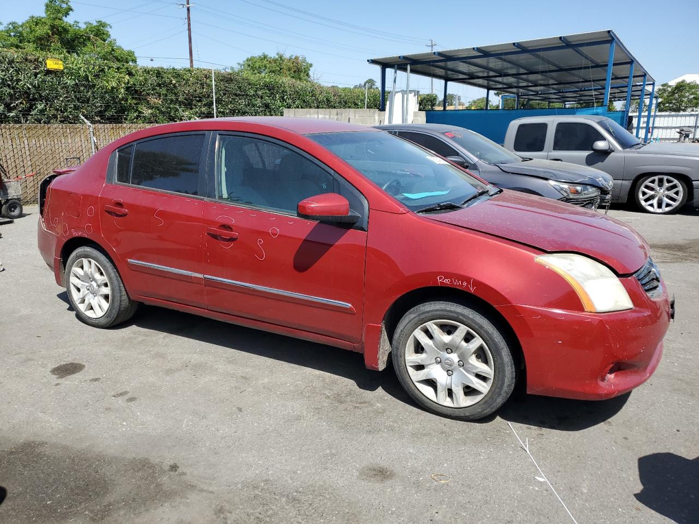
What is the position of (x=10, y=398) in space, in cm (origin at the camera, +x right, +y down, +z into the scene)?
(-211, 85, 352)

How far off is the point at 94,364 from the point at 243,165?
1.78m

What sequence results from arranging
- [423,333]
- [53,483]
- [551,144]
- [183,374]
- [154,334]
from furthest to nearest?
[551,144] → [154,334] → [183,374] → [423,333] → [53,483]

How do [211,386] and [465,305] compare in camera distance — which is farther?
[211,386]

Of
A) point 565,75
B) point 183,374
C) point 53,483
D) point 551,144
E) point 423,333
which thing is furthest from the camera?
point 565,75

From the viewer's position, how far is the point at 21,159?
12070 mm

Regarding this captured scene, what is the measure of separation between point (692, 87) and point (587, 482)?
48.2 metres

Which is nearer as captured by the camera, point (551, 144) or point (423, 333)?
point (423, 333)

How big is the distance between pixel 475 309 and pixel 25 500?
236 cm

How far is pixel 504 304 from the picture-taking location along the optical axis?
2916 millimetres

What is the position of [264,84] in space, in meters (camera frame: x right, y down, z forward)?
(-2.93, -6.08, 19.39)

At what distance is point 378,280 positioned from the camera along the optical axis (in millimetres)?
3248

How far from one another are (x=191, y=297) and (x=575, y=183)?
550 centimetres

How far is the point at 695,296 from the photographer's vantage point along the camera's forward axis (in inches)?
215

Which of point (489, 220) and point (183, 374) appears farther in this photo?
point (183, 374)

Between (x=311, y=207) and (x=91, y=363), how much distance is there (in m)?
2.11

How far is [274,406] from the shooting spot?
3414 millimetres

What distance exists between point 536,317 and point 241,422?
173 centimetres

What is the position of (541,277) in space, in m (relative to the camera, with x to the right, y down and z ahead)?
(0.98, 0.08, 2.87)

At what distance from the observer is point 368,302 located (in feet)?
10.9

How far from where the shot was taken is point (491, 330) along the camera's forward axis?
2.99 m

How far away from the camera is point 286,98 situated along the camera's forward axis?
813 inches

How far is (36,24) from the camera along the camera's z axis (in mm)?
42688
